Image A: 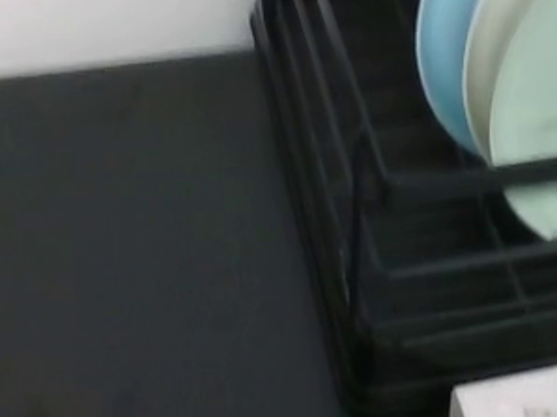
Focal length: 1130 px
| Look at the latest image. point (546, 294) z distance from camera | 53.0 cm |
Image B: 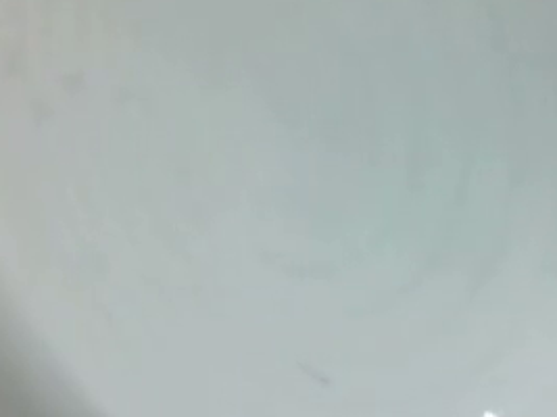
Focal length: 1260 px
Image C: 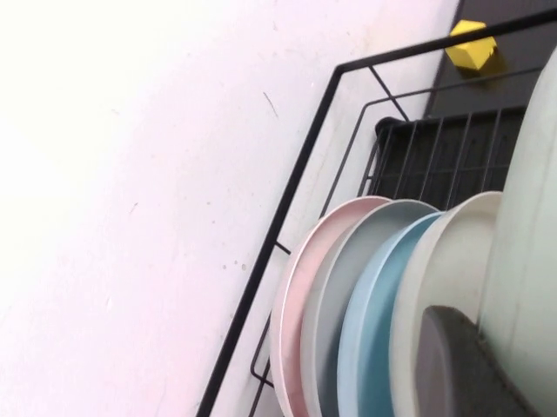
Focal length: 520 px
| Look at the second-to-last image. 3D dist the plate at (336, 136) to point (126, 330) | 6.7 cm |
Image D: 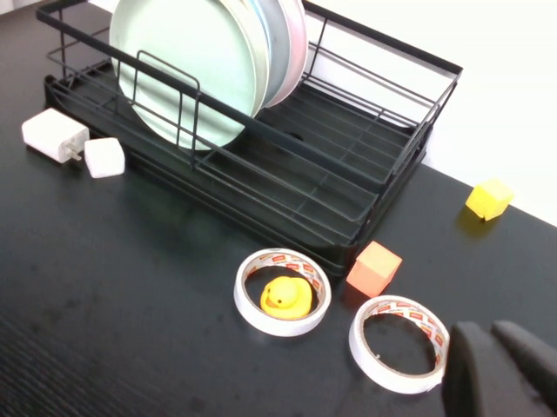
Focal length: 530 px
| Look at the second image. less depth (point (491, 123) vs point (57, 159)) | point (491, 123) |
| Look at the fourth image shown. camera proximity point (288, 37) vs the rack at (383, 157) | point (288, 37) |
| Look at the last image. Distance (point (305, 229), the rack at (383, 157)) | 20.3 cm |
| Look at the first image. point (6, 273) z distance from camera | 58.7 cm |
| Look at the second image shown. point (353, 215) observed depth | 19.5 cm |
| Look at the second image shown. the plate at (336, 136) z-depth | 19.2 cm |
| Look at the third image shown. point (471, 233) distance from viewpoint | 30.0 cm |
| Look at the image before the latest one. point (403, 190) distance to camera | 59.1 cm |
